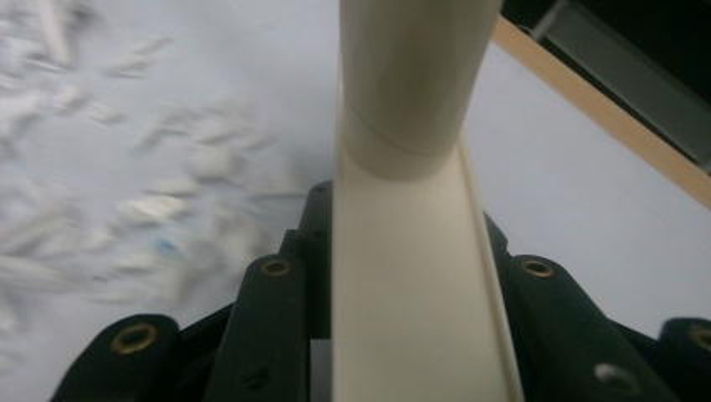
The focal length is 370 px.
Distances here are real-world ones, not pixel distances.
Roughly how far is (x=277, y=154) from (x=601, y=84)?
1.55 metres

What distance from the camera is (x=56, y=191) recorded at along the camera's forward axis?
12.6 cm

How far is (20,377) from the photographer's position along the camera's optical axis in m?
0.10

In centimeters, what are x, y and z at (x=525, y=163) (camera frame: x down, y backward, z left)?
(-2.2, -21.8, -10.2)

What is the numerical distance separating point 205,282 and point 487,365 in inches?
3.89

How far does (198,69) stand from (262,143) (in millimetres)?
51

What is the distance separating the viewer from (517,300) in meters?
0.07

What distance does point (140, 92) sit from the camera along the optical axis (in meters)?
0.16

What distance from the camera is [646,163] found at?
262 millimetres

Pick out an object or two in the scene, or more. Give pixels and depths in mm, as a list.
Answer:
- cream brush handle [411, 277]: 73 mm

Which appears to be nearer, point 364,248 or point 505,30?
point 364,248

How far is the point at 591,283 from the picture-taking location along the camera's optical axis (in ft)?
0.61

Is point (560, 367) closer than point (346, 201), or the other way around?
point (560, 367)

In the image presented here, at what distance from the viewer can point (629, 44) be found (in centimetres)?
120.5

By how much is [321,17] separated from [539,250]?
0.611 feet

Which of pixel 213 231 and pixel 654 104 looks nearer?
pixel 213 231

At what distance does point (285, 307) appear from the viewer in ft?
0.21

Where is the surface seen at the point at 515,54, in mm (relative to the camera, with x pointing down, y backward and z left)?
(-124, -306, -136)
